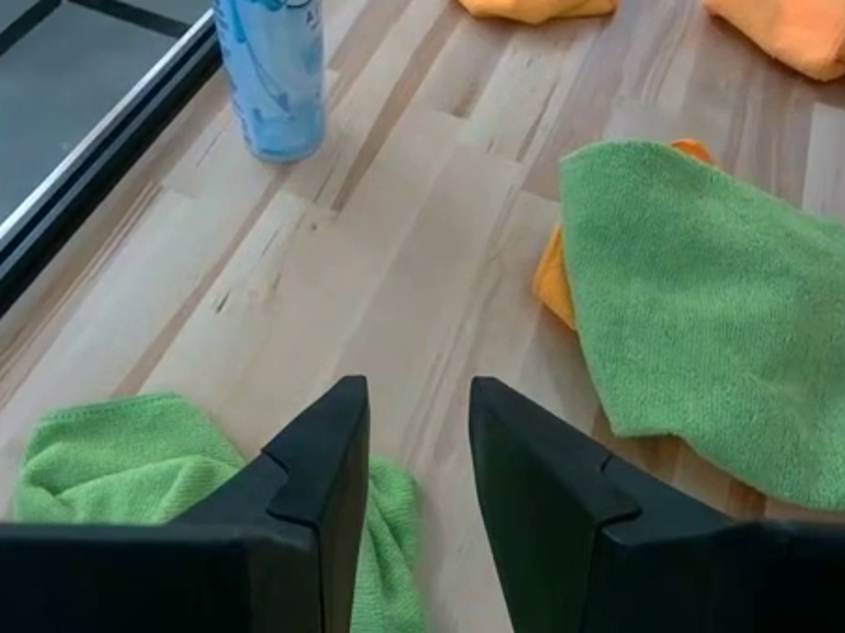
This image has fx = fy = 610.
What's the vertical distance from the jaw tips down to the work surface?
7.7 in

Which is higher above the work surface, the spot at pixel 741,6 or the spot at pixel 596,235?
the spot at pixel 596,235

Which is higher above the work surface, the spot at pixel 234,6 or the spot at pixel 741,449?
the spot at pixel 234,6

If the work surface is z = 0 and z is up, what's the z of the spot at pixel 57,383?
0.0 in

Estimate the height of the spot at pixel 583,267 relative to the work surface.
1.7 in

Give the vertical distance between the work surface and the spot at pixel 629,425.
1.3 in

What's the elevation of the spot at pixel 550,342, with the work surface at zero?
0.0 in

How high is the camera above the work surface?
11.9 in

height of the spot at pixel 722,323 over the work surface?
2.1 in

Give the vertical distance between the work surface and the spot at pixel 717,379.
1.9 in

